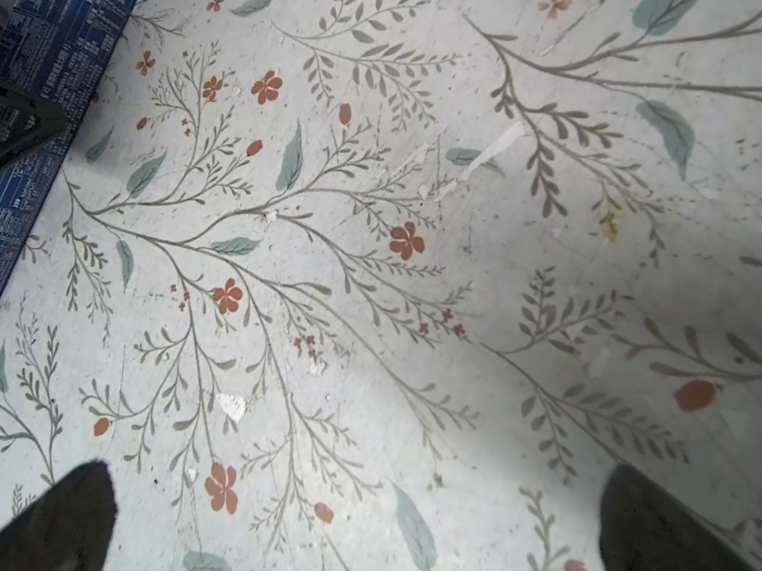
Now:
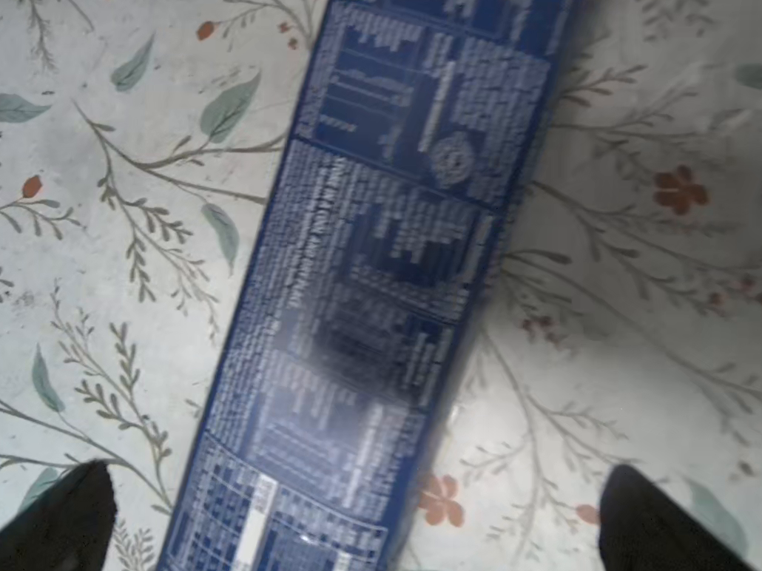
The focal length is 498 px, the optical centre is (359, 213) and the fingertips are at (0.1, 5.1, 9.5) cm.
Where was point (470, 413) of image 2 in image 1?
[253, 413]
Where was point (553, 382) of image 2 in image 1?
[310, 390]
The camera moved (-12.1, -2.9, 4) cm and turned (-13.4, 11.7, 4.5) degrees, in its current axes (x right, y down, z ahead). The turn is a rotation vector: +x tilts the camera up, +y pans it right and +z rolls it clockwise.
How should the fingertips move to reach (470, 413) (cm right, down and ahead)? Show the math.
In image 1: (253, 413)
Lens distortion: small
Without the rotation = (253, 413) rotated by (13.4, -11.7, -4.5) degrees = (163, 306)
Shift in x = 163 − 470 = -307 px
Pixels from centre = 163 − 359 = -196 px
Depth = (focal length × move right − pixels from centre × move ahead) ÷ shift = (498 × (-12.1) − (-196) × 4) ÷ (-307) = (-6025.8 − (-784)) ÷ (-307) = -5241.8 ÷ (-307) = 17.1 cm
Right of the camera ≈ 3.8 cm
Down from the camera ≈ 6.4 cm
From the fingertips = (right, down, depth) − fingertips = (3.8, 6.4, 17.1) − (0.1, 5.1, 9.5) = (3.7, 1.3, 7.6) cm
Is that point where the fingertips would close? no
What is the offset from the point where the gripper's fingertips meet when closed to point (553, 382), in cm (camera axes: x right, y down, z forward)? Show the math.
In image 1: (310, 390)
Lens distortion: small
Without the rotation = (310, 390) rotated by (13.4, -11.7, -4.5) degrees = (219, 278)
Shift in x = 219 − 553 = -334 px
Pixels from centre = 219 − 359 = -140 px
Depth = (focal length × move right − pixels from centre × move ahead) ÷ shift = (498 × (-12.1) − (-140) × 4) ÷ (-334) = (-6025.8 − (-560)) ÷ (-334) = -5465.8 ÷ (-334) = 16.4 cm
Right of the camera ≈ 6.4 cm
Down from the camera ≈ 5.2 cm
From the fingertips = (right, down, depth) − fingertips = (6.4, 5.2, 16.4) − (0.1, 5.1, 9.5) = (6.3, 0.1, 6.9) cm
Is that point where the fingertips would close? no
